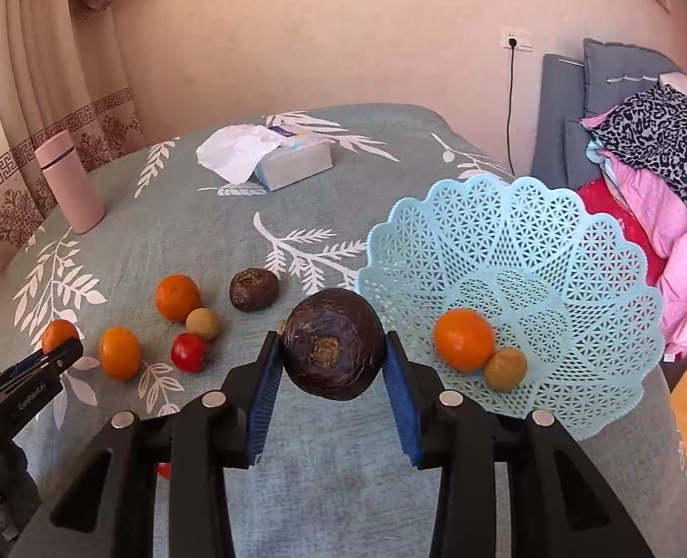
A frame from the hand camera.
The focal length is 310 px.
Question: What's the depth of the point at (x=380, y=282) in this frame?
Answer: roughly 20.4 cm

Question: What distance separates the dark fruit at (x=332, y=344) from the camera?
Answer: roughly 10.7 cm

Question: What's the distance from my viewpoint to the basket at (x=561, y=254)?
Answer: roughly 21.6 cm

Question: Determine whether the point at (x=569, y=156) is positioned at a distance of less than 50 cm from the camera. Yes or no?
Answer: no

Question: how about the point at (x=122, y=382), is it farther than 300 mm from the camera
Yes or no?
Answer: no

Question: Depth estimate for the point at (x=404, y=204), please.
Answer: roughly 22.9 cm

